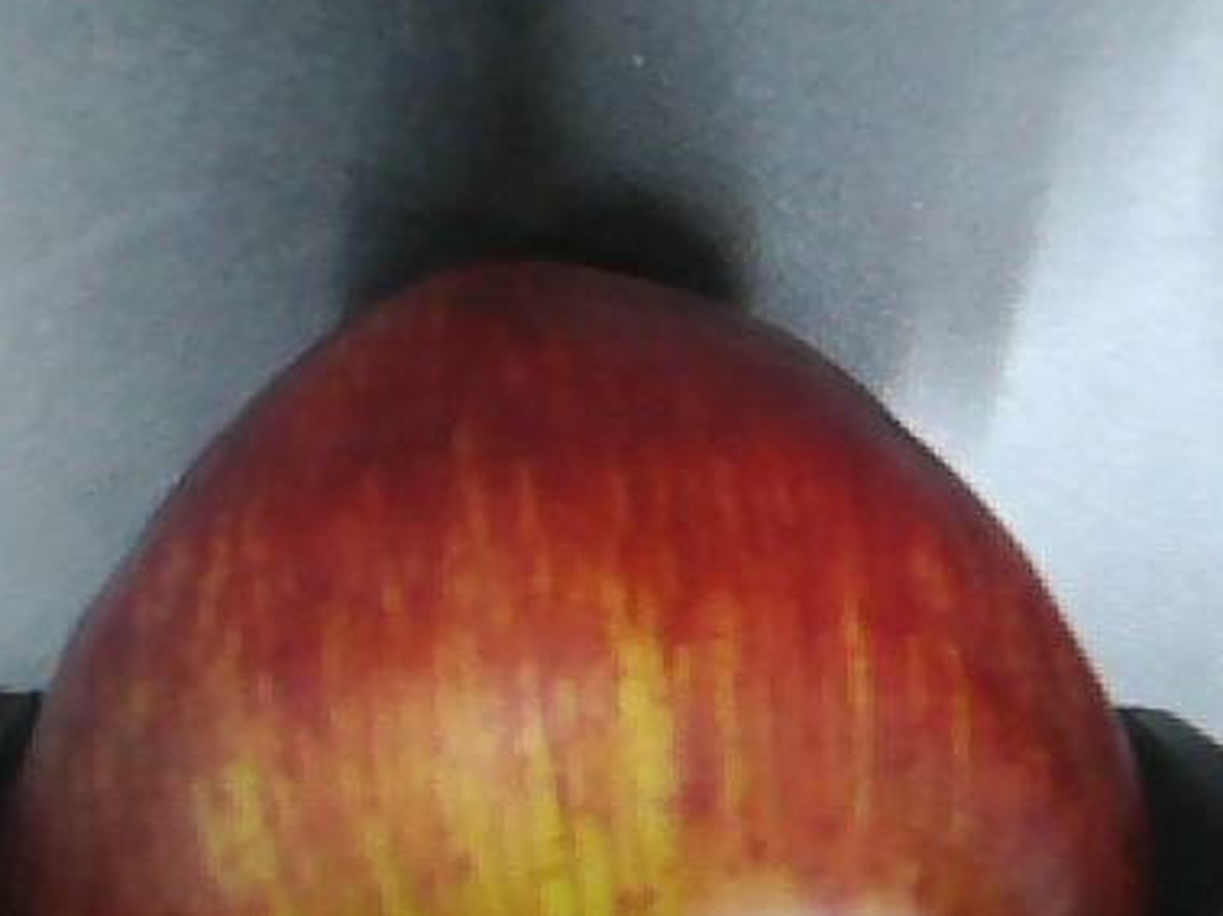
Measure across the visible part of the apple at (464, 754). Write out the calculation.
Actual size: about 6.8 cm
Edges: (30, 754), (1127, 754)
Apparent size = 1127 - 30 = 1097 px
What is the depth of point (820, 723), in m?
0.088
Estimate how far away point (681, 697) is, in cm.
8.6
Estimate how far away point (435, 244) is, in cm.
14.8
